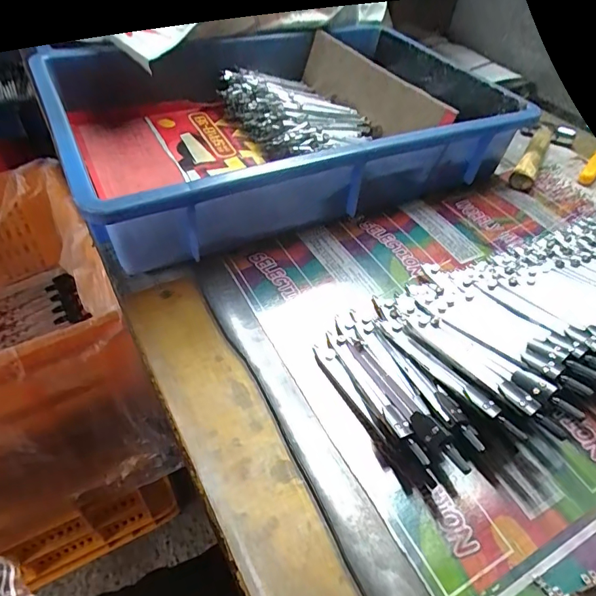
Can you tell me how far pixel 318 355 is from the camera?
12.23 inches

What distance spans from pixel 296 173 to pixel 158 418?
383 mm

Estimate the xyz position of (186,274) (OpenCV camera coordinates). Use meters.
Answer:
(-0.090, -0.019, 0.361)

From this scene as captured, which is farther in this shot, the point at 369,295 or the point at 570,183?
the point at 570,183

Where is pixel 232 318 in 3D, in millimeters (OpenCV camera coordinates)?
(-48, 15, 326)

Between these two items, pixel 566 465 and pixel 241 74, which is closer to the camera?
pixel 566 465

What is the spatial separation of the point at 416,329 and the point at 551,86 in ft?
1.722

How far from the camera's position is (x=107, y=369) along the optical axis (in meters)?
0.531

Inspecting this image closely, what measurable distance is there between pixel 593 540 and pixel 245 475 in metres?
0.193

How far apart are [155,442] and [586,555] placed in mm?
512

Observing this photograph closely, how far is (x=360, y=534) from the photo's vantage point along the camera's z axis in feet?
0.763

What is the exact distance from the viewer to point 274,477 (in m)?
0.254

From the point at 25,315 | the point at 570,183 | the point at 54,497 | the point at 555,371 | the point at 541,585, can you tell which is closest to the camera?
the point at 541,585

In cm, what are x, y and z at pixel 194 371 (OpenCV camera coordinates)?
(-6.9, 4.9, 29.7)

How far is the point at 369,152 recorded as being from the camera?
36.1 cm

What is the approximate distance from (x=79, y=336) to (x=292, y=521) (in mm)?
332

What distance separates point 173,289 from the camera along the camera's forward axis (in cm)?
34.8

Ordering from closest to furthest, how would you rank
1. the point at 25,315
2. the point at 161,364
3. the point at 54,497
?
the point at 161,364
the point at 54,497
the point at 25,315

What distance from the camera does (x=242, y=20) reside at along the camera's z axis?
0.487 meters

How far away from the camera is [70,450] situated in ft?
1.866

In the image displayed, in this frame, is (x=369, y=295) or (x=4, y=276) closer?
(x=369, y=295)

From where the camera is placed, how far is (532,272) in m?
0.351

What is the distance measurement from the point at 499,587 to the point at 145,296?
0.942ft
